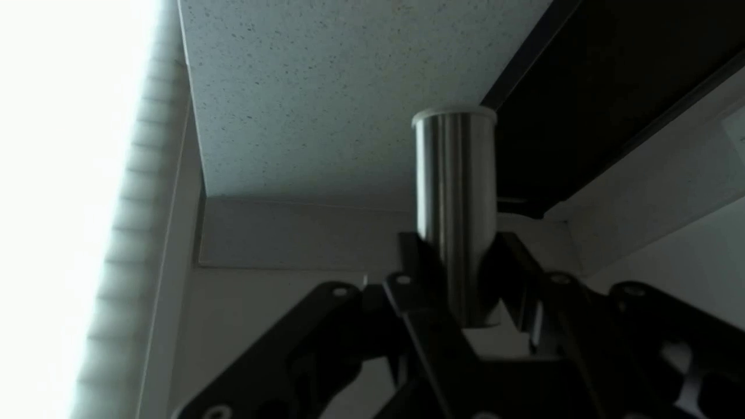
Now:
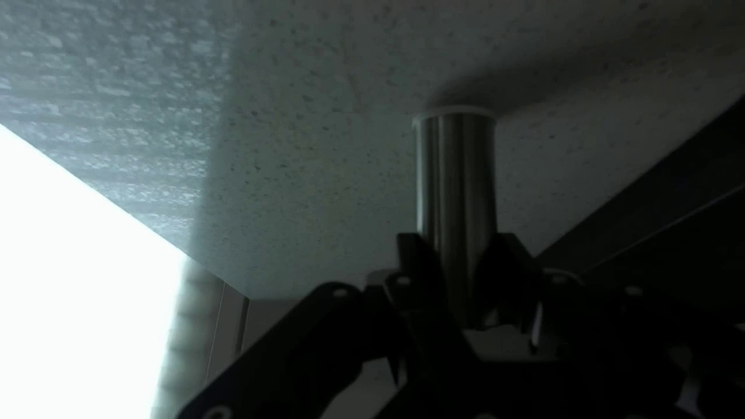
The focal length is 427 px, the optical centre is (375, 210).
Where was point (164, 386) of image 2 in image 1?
[100, 298]
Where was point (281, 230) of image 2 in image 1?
[309, 41]
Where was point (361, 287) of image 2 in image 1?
on the gripper
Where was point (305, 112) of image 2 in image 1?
out of view
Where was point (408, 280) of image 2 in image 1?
on the gripper
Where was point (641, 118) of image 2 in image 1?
out of view
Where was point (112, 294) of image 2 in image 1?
[31, 209]
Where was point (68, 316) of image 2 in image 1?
out of view
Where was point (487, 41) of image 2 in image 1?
out of view
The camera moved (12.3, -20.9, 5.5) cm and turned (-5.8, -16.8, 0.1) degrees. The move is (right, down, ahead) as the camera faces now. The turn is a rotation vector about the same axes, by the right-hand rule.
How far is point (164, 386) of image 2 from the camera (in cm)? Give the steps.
In image 1: (100, 298)
Lens distortion: small
Corrected for the turn = (100, 298) rotated by (5.8, 16.8, -0.1) degrees = (255, 246)
Shift in y = 246 − 386 = -140 px
Pixels from centre = 246 − 210 = 36 px
Depth = (focal length × move down − pixels from centre × move ahead) / shift = (427 × (-20.9) − 36 × 5.5) / (-140) = (-8924.3 − 198) / (-140) = -9122.3 / (-140) = 65.2 cm
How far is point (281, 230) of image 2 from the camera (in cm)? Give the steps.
In image 1: (309, 41)
Lens distortion: small
Corrected for the turn = (309, 41) rotated by (5.8, 16.8, -0.1) degrees = (435, -11)
Shift in y = -11 − 230 = -241 px
Pixels from centre = -11 − 210 = -221 px
Depth = (focal length × move down − pixels from centre × move ahead) / shift = (427 × (-20.9) − (-221) × 5.5) / (-241) = (-8924.3 − (-1215.5)) / (-241) = -7708.8 / (-241) = 32.0 cm
